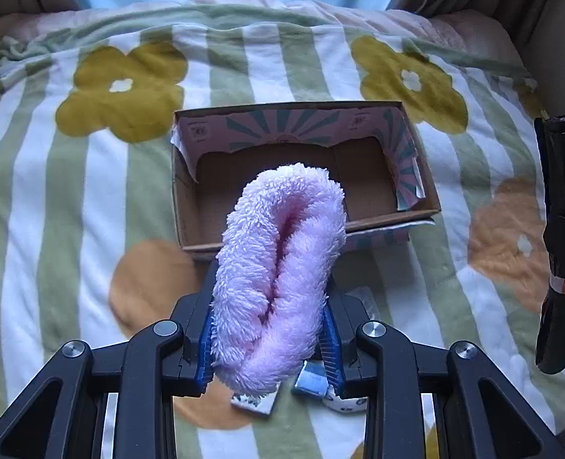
depth of point <497, 303>
=> 38.9 centimeters
I'd like to know the distance between the open cardboard box at <356, 173> and point <511, 86>.
=> 64.4 centimeters
Check whether the distance from the camera to point <57, 120> exceeds 20 centimeters.
=> yep
